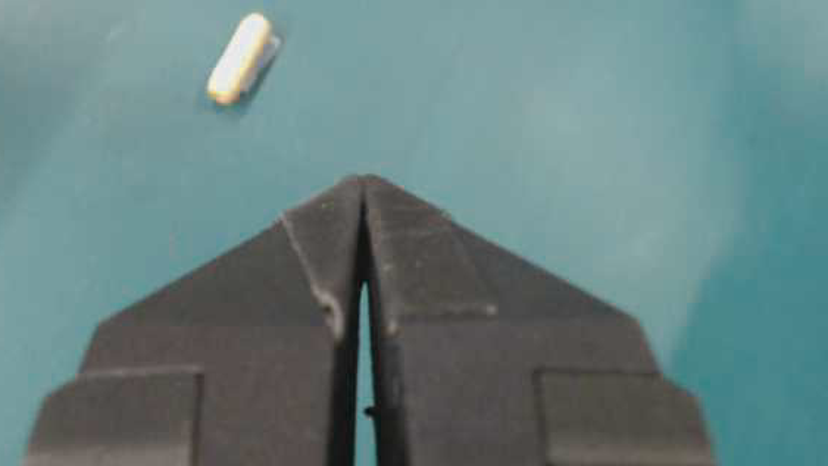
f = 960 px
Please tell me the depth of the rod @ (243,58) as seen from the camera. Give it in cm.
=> 22.9 centimeters.
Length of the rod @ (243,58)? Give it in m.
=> 0.024 meters.
